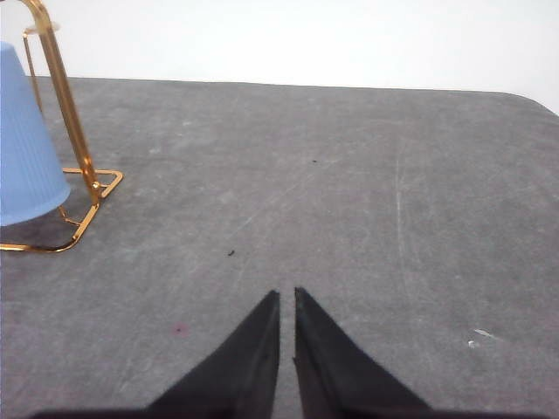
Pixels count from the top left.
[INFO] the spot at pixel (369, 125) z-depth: 21.5 inches.
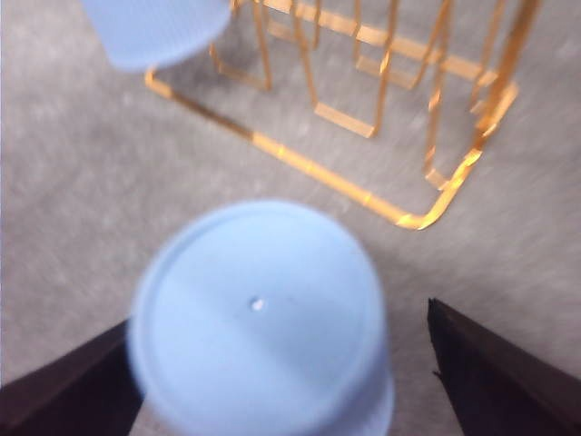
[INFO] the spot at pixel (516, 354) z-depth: 3.6 inches.
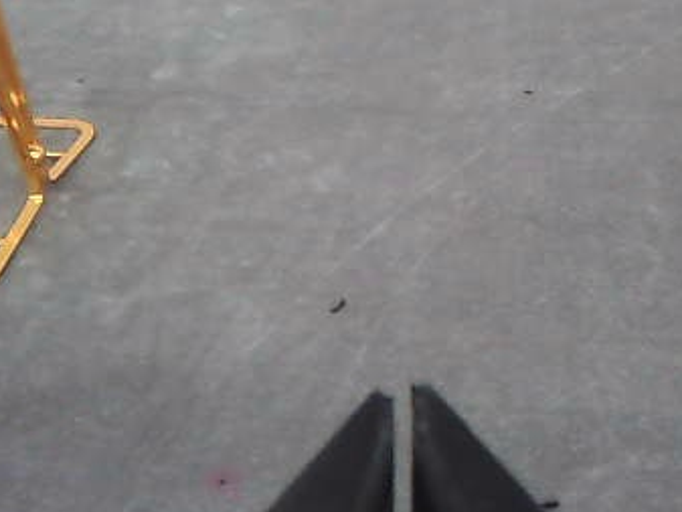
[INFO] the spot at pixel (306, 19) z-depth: 20.5 inches.
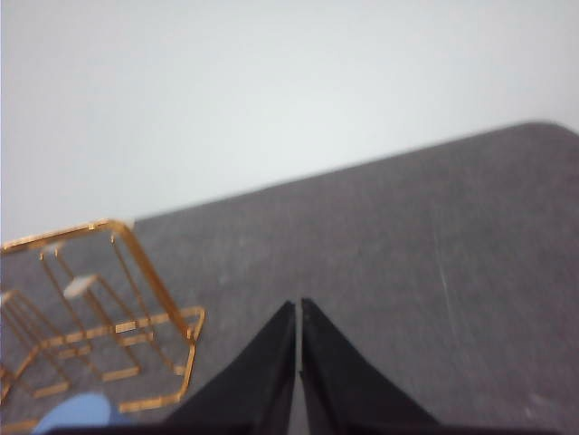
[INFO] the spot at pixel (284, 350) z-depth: 3.7 inches.
